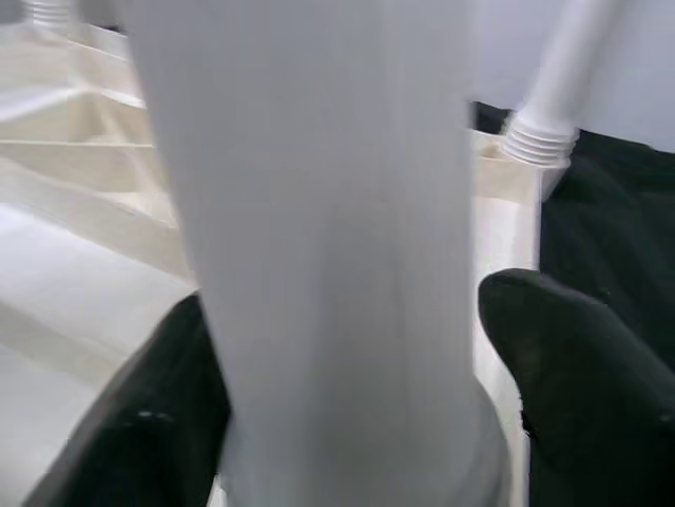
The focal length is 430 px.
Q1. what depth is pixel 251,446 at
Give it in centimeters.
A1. 7.0 cm

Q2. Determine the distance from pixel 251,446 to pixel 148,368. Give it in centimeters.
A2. 2.2 cm

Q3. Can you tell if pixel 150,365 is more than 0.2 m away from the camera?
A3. no

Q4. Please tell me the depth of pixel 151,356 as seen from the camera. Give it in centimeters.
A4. 6.4 cm

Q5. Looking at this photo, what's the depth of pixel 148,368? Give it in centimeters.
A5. 6.2 cm

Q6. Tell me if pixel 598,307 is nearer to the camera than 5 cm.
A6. no

